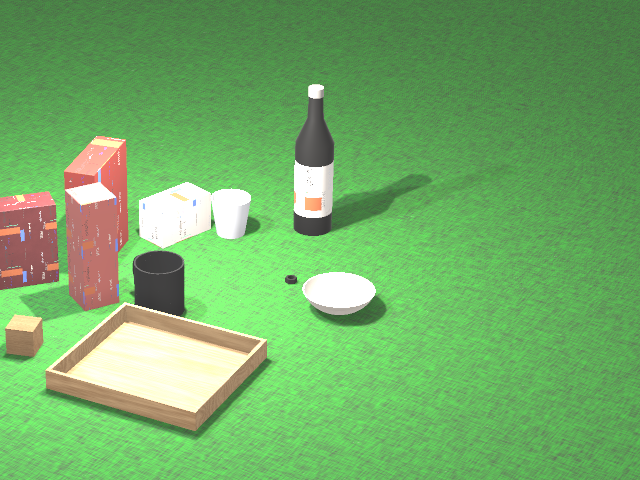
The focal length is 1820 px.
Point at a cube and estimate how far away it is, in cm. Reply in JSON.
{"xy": [24, 335], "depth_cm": 314.6}
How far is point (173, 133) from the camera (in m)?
4.014
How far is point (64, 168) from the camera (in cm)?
383.9
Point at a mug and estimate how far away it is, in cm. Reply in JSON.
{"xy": [160, 281], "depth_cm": 324.6}
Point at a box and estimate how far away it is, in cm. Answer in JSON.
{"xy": [92, 246], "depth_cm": 325.6}
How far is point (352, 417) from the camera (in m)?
3.019
